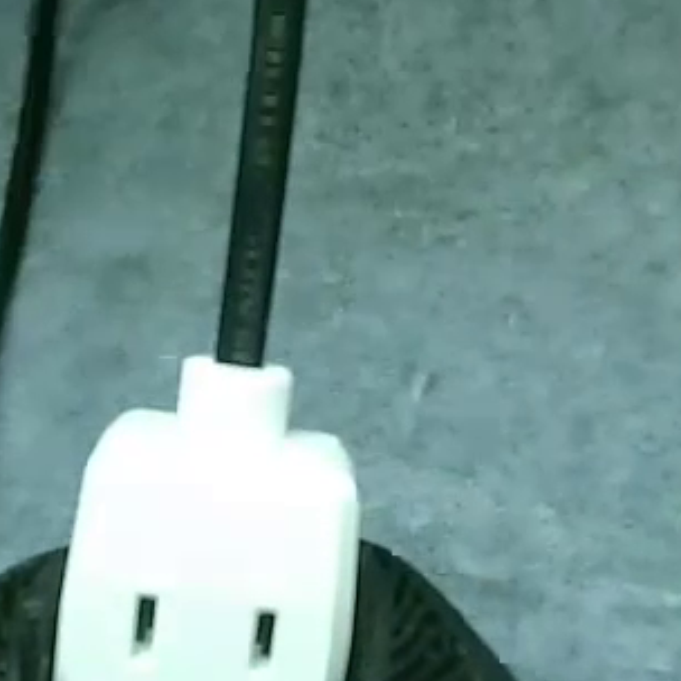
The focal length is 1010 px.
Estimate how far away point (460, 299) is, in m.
0.199
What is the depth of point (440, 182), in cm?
20.2
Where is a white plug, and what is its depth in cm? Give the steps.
Position in the image: (209, 579)
Edge pixels: (62, 607), (349, 644)
Apparent size = sqrt((349 - 62)^2 + (644 - 607)^2) = 289 px
Physical size: about 3.3 cm
Depth = focal length * physical size / apparent size = 1010 * 3.3 / 289 = 11.5 cm
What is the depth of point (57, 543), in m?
0.222
